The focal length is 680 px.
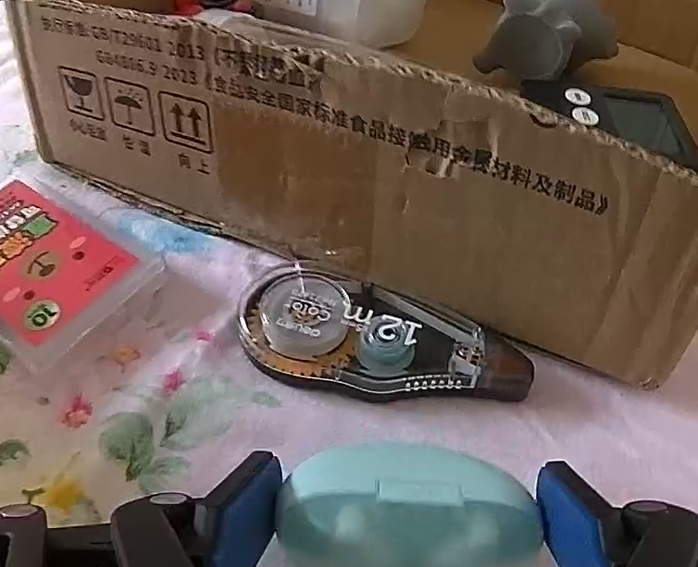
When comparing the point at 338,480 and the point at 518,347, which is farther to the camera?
the point at 518,347

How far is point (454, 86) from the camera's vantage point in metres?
0.158

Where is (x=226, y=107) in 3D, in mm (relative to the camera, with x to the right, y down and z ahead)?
(-36, -51, 196)

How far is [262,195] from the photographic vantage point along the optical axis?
8.40 inches

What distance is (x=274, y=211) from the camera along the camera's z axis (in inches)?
8.47

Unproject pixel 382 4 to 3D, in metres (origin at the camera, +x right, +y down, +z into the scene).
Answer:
(0.013, -0.120, 0.279)

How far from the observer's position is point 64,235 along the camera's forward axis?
0.716 ft

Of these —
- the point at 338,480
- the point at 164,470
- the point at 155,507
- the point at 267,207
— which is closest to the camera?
the point at 155,507

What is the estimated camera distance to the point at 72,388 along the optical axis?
18.9 centimetres

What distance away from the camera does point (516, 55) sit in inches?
10.80

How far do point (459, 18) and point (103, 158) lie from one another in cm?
20.9

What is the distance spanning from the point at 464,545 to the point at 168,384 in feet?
0.352

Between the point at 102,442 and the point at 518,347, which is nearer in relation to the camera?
the point at 102,442

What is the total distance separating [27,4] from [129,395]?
0.450 ft

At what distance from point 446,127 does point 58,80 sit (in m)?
0.144

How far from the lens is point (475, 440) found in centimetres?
18.3

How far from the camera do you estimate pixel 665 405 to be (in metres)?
0.192

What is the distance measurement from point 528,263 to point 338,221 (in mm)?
58

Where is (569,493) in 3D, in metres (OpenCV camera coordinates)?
(0.038, 0.037, 0.113)

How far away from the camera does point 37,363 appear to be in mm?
183

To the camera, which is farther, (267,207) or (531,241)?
(267,207)

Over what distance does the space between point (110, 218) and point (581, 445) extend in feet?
0.572

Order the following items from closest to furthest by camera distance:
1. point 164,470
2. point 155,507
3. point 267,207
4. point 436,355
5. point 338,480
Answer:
point 155,507
point 338,480
point 164,470
point 436,355
point 267,207
